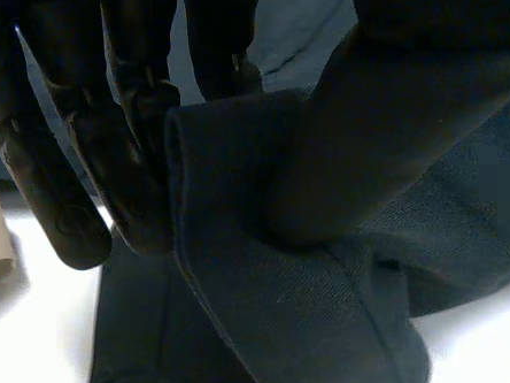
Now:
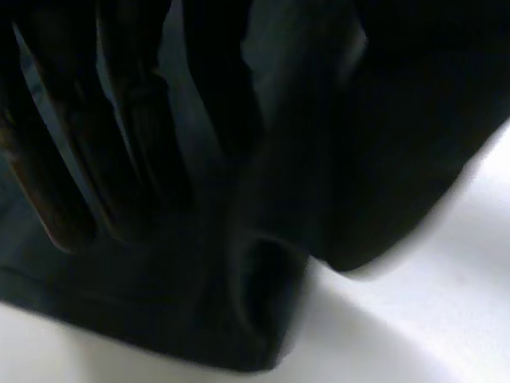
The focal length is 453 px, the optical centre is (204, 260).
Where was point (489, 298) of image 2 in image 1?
out of view
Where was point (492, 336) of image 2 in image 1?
out of view
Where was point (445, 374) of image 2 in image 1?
out of view
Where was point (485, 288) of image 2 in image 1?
out of view
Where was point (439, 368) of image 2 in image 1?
out of view
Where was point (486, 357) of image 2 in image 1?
out of view
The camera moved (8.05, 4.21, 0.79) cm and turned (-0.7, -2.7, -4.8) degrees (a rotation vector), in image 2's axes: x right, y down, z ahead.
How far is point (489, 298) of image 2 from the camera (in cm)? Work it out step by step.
Match in image 1: out of view, so can't triangulate
Depth: about 18.3 cm
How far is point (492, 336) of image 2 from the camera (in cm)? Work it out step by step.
Match in image 1: out of view, so can't triangulate
Depth: about 17.5 cm
